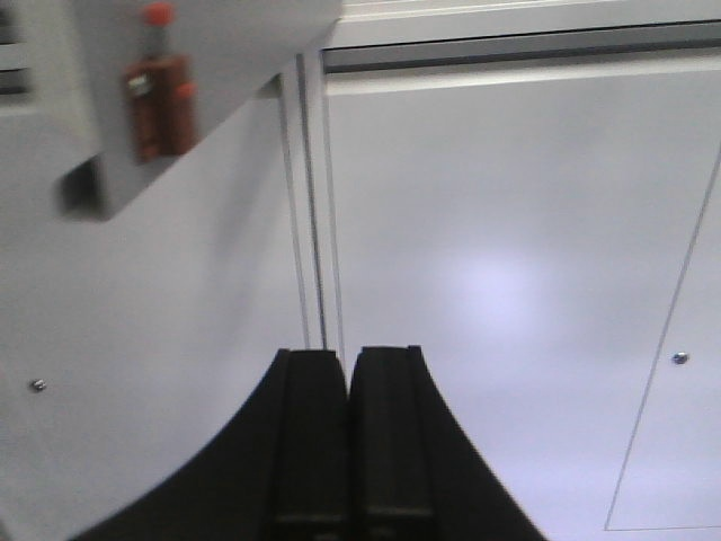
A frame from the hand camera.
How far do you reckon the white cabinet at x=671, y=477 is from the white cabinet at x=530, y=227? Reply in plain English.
The 3D distance between the white cabinet at x=671, y=477 and the white cabinet at x=530, y=227 comes to 48.8 cm.
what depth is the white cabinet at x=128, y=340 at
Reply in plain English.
From the viewpoint of this photo, the white cabinet at x=128, y=340 is 72.5 cm away.
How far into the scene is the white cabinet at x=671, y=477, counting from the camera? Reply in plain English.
The camera sees the white cabinet at x=671, y=477 at a depth of 81.2 cm.
